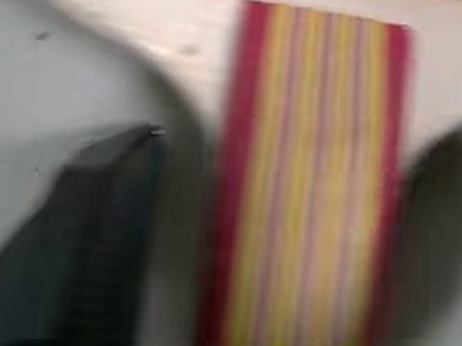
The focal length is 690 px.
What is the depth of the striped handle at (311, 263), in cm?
8.8
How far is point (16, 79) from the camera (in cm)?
11.2
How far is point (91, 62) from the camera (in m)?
0.115
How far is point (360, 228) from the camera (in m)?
0.089
